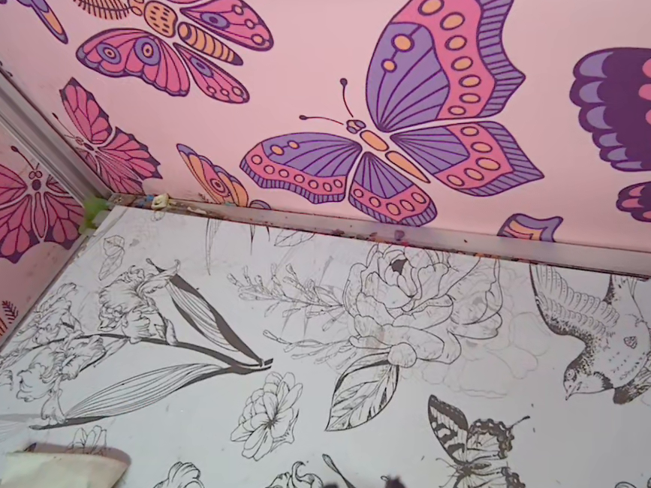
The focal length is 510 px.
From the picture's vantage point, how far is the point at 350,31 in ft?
1.161

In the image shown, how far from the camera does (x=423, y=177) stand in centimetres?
43.2

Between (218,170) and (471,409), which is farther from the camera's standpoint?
(218,170)

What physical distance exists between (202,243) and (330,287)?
0.177 meters

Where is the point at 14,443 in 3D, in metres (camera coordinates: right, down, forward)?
(-0.283, 0.170, 0.494)

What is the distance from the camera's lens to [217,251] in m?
0.545

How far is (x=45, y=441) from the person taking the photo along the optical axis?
48.1cm

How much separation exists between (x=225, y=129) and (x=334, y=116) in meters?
0.133

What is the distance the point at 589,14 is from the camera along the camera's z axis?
0.892ft

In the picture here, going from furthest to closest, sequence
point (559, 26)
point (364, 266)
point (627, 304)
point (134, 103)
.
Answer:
point (134, 103), point (364, 266), point (627, 304), point (559, 26)

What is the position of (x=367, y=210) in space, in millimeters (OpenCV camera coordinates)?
(44, -32, 503)

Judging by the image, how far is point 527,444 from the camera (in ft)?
1.049

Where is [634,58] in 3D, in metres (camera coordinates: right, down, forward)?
(0.181, -0.101, 0.279)

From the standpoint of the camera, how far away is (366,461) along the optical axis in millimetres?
355

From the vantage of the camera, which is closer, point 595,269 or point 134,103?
point 595,269

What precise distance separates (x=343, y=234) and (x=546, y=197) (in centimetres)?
19.4

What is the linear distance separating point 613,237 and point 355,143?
0.221m

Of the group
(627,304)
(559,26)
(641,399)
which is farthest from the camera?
(627,304)

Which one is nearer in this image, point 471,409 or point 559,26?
point 559,26

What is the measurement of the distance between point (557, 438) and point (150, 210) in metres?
0.520

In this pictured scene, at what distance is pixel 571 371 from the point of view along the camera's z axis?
0.335m

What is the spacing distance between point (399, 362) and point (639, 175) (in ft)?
0.697

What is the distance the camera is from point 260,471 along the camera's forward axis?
38.2 centimetres
